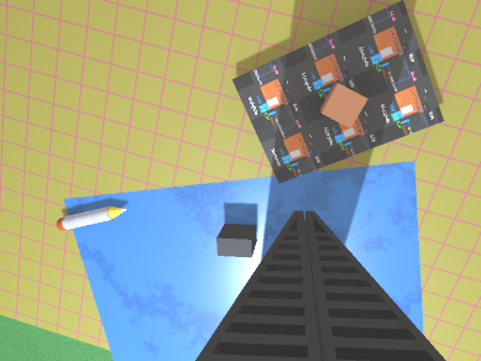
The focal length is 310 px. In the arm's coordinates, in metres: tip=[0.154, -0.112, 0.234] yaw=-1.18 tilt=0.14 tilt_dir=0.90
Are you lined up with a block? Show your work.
Block: at (343, 105)
Spot straight below the gripper: (305, 144)
Error right in the image ≈ 0.032 m
Error up in the image ≈ 0.041 m
Image right, in the arm's axes = (cos(yaw), sin(yaw)) = (cos(-1.18), sin(-1.18)) = (0.381, -0.925)
Image up, in the arm's axes = (-sin(yaw), cos(yaw)) = (0.925, 0.381)
Move = error right × image right + error up × image up = 0.032 × (0.381, -0.925) + 0.041 × (0.925, 0.381) = (0.050, -0.014) m
Target = tip + move = (0.154, -0.112) + (0.050, -0.014) = (0.204, -0.126) m
Distance to move = √(0.050² + (-0.014)²) = 0.052 m
Lined up (within 0.02 m)? 0.052 ≥ 0.02, so no
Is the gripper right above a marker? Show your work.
Marker: at (88, 218)
Spot straight below the gripper: (305, 144)
Error right in the image ≈ -0.254 m
Error up in the image ≈ -0.099 m
Image right, in the arm's axes = (cos(yaw), sin(yaw)) = (cos(-1.18), sin(-1.18)) = (0.381, -0.925)
Image up, in the arm's axes = (-sin(yaw), cos(yaw)) = (0.925, 0.381)
Move = error right × image right + error up × image up = -0.254 × (0.381, -0.925) + (-0.099) × (0.925, 0.381) = (-0.188, 0.197) m
Target = tip + move = (0.154, -0.112) + (-0.188, 0.197) = (-0.034, 0.085) m
Distance to move = √((-0.188)² + 0.197²) = 0.272 m
Lined up (within 0.02 m)? 0.272 ≥ 0.02, so no
